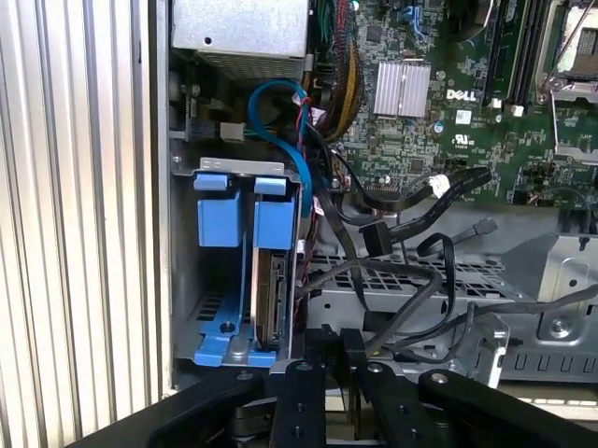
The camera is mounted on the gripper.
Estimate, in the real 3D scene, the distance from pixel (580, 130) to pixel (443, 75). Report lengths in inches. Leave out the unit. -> 5.4
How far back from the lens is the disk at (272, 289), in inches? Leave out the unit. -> 8.5
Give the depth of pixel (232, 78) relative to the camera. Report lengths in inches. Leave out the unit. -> 9.6
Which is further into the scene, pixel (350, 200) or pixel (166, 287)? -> pixel (350, 200)
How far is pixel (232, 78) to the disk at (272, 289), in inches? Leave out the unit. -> 5.6
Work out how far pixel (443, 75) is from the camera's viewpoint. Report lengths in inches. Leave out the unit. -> 12.2
